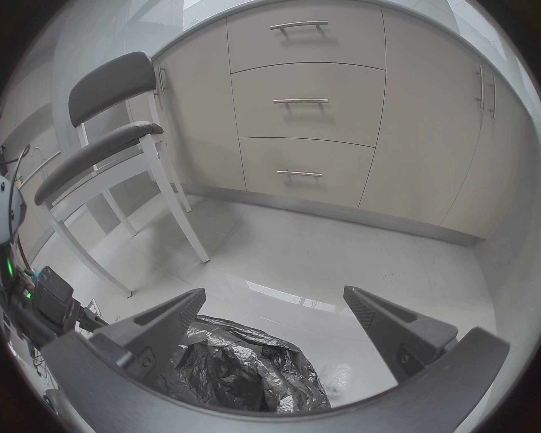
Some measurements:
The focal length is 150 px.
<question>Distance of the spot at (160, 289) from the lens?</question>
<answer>It's roughly 0.387 m from the lens.</answer>
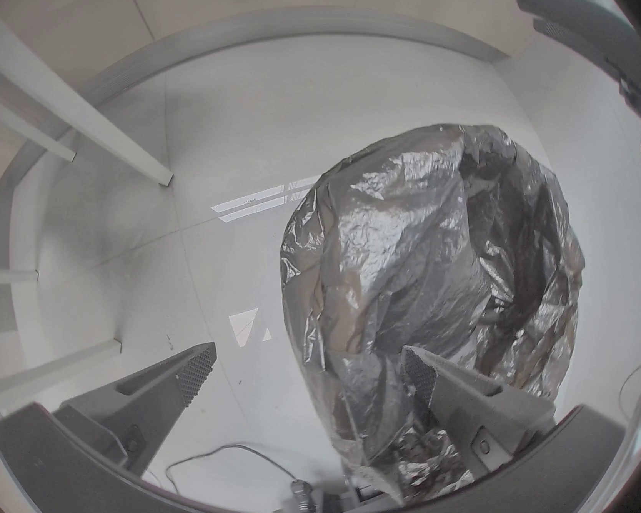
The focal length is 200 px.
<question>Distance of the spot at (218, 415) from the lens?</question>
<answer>It's roughly 0.268 m from the lens.</answer>
